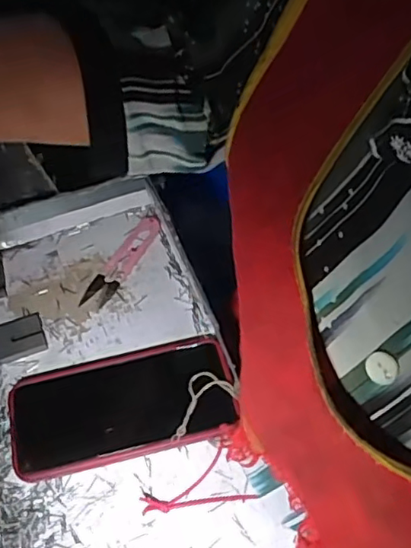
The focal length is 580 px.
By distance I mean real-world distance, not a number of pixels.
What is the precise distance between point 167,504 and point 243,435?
4.16 inches

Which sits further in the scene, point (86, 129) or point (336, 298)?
point (86, 129)

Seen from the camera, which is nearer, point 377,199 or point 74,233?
point 377,199

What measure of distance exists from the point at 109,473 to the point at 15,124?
23.5 centimetres

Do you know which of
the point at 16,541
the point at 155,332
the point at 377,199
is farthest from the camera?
the point at 155,332

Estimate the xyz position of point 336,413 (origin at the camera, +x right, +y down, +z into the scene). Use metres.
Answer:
(0.050, 0.053, 0.215)

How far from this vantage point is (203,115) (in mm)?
368

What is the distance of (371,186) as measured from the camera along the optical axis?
21.7 centimetres

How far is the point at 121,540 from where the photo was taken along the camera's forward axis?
14.68 inches

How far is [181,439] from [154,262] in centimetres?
16.7

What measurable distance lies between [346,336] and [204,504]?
0.215 metres

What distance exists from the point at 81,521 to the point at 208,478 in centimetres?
9.1

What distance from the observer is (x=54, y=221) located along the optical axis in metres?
0.523

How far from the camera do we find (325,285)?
23.2 centimetres

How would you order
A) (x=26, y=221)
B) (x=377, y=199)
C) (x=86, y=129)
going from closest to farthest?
1. (x=377, y=199)
2. (x=86, y=129)
3. (x=26, y=221)

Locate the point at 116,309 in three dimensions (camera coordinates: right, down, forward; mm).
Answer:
(-73, 30, 479)

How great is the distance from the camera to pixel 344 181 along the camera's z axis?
0.740 ft

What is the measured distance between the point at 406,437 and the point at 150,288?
313mm

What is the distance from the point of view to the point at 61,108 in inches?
12.44

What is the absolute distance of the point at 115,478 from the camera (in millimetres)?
397

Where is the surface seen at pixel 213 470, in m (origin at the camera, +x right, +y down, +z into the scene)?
(0.006, 0.140, 0.402)

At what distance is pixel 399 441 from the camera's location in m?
0.210

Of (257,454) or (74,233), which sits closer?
(257,454)
